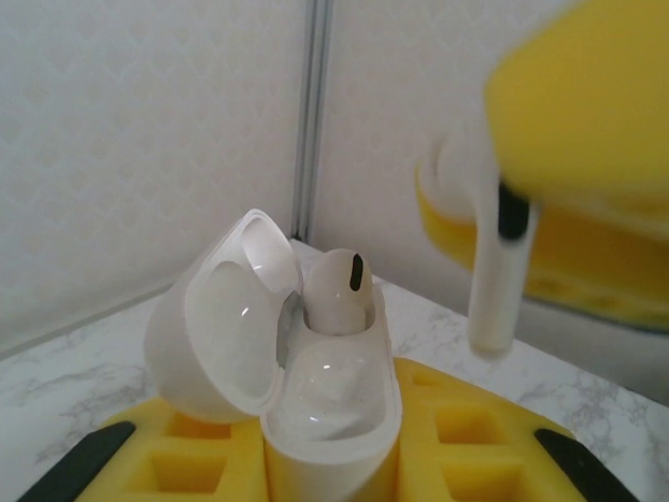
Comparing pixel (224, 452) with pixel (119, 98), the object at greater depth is pixel (119, 98).
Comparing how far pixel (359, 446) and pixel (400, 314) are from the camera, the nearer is pixel (359, 446).
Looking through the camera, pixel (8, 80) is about 431 mm away.
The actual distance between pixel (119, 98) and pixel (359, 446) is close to 589 mm.
